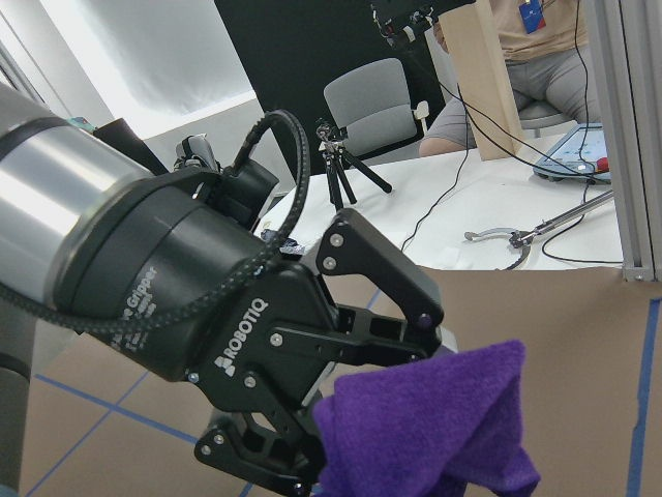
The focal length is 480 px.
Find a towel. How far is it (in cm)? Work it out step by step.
Pixel: (426, 427)
Edges: (322, 442), (522, 418)
Size in pixels = √((522 − 322)² + (442 − 418)²) = 201 px
True size ≈ 5.9 cm
Distance from the camera = focal length × true size / size in pixels = 480 × 5.9 / 201 = 14.1 cm
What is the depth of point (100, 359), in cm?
105.8
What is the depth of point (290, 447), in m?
0.229
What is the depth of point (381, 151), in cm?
258.8
